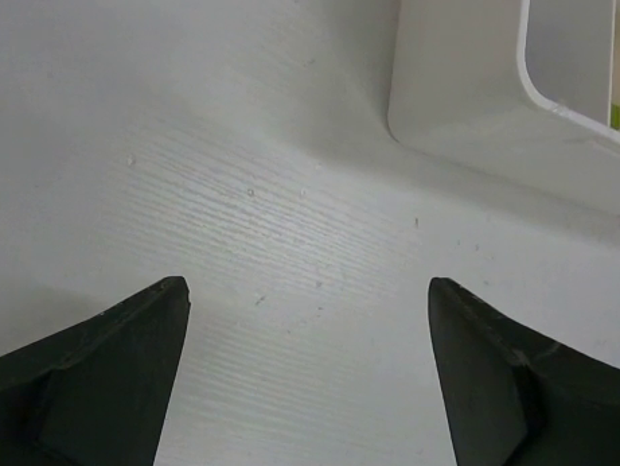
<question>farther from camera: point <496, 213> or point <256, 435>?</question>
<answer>Point <496, 213></answer>
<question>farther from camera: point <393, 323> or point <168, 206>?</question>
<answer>Point <393, 323></answer>
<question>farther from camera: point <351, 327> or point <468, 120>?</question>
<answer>Point <351, 327></answer>
